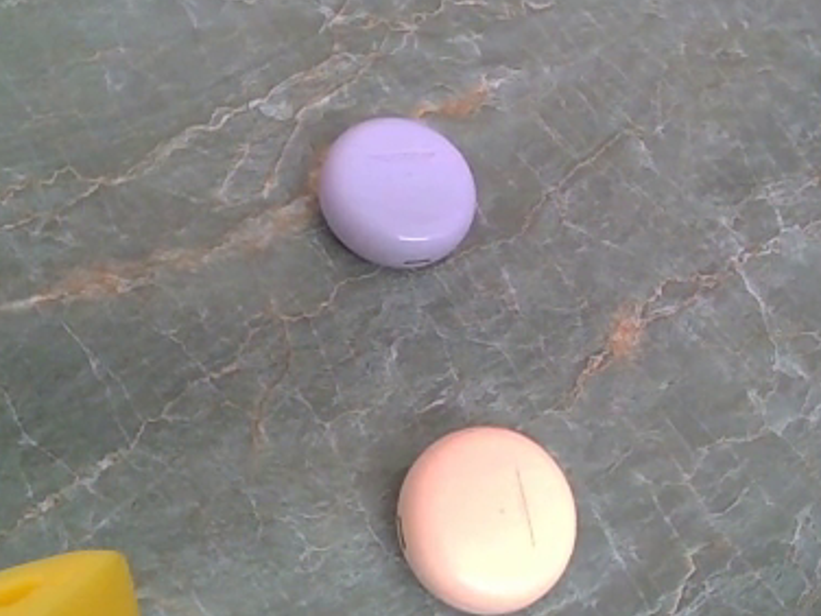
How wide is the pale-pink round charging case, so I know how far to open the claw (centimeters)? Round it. 5cm.
